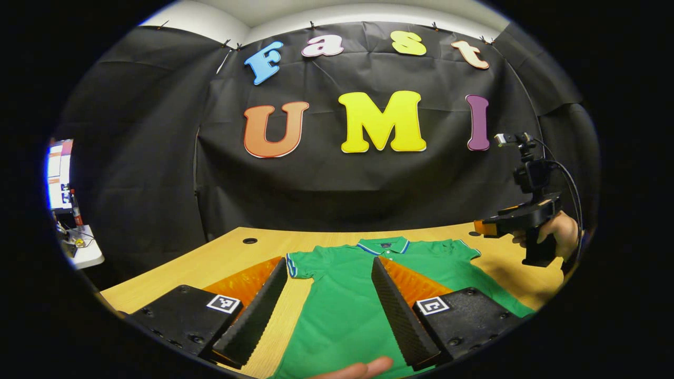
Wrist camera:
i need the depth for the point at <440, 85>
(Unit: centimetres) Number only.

46.4

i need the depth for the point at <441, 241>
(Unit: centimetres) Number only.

43.7

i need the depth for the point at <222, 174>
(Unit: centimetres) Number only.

66.8

